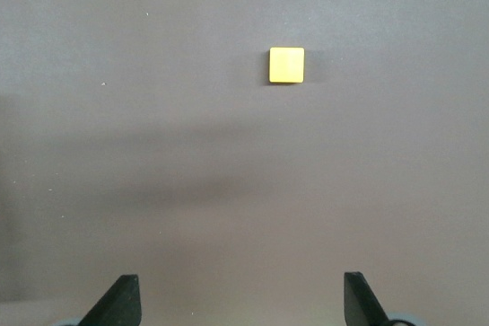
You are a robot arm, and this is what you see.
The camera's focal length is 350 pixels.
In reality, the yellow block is 2 inches wide.
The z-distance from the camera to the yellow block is 20 inches.
